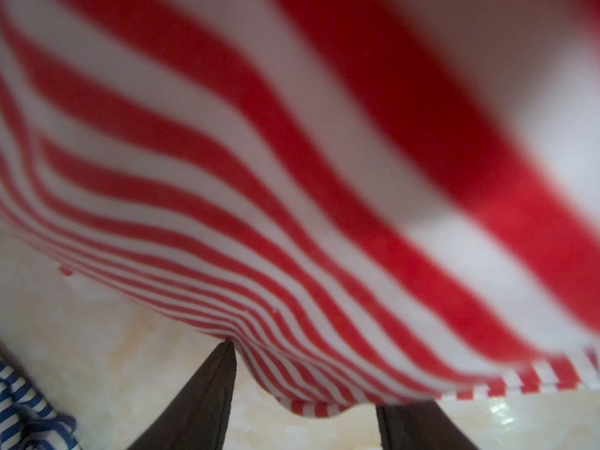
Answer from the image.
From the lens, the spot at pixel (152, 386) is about 138 millimeters away.
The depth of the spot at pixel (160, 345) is 127 millimeters.
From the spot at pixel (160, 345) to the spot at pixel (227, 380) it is 60 millimeters.
